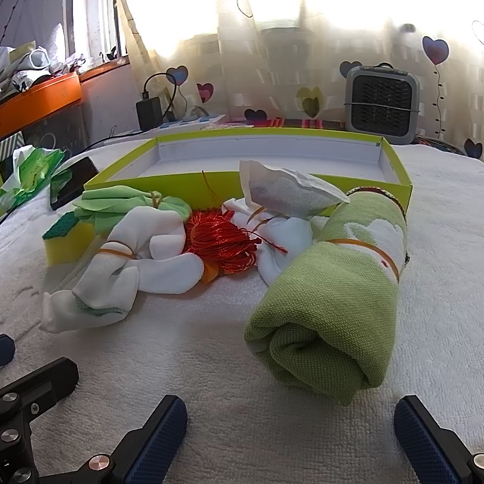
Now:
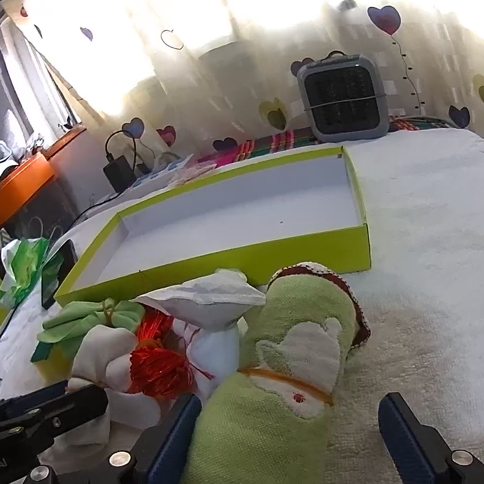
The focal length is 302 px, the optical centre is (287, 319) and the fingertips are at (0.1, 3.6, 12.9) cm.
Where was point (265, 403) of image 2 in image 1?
[362, 258]
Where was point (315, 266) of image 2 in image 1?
[386, 191]
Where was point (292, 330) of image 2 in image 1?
[376, 221]
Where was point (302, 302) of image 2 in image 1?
[381, 208]
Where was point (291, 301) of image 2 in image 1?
[372, 204]
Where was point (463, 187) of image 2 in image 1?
[473, 197]
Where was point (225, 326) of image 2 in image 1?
[305, 215]
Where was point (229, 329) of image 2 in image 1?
[306, 219]
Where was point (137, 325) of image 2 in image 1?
[187, 216]
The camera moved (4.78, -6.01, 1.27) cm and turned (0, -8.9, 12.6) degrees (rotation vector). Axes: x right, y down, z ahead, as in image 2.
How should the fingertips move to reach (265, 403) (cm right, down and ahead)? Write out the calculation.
In image 1: (362, 258)
Lens distortion: small
With the camera's turn undone = (362, 258) rotated by (0, 8.9, -12.6) degrees = (398, 234)
Shift in y = 234 − 403 = -169 px
Pixels from centre = 234 − 319 = -85 px
Depth = (focal length × move down − pixels from centre × move ahead) ÷ shift = (302 × (-6.01) − (-85) × 1.27) ÷ (-169) = (-1815.02 − (-107.95)) ÷ (-169) = -1707.07 ÷ (-169) = 10.1 cm
Right of the camera = (x − centre x) × depth ÷ focal length = (265 − 287) × 10.1 ÷ 302 = -0.7 cm
Down from the camera = (y − centre y) × depth ÷ focal length = (403 − 319) × 10.1 ÷ 302 = 2.8 cm
Offset = (right, down, depth) − fingertips = (-0.7, 2.8, 10.1) − (0.1, 3.6, 12.9) = (-0.8, -0.8, -2.8) cm
If I closed now, would that point be between the fingertips? maybe
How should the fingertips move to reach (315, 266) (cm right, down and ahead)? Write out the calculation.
In image 1: (386, 191)
Lens distortion: too large to triangulate
Depth by eye ≈ 12.8 cm
Right of the camera = (x − centre x) × depth ÷ focal length = (315 − 287) × 12.8 ÷ 302 = 1.2 cm
Down from the camera = (y − centre y) × depth ÷ focal length = (266 − 319) × 12.8 ÷ 302 = -2.2 cm
Offset = (right, down, depth) − fingertips = (1.2, -2.2, 12.8) − (0.1, 3.6, 12.9) = (1.1, -5.8, -0.1) cm
If I closed now, would that point be between the fingertips? no
